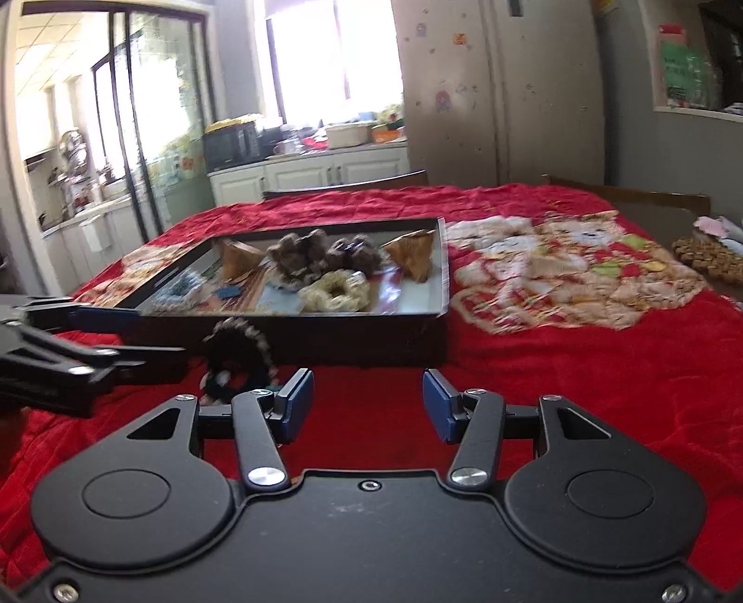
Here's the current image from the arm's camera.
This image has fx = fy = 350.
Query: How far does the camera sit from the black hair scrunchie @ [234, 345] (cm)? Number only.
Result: 23
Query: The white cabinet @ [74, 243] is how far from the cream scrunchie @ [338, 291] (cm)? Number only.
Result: 373
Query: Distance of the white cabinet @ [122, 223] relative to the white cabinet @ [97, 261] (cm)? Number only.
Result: 72
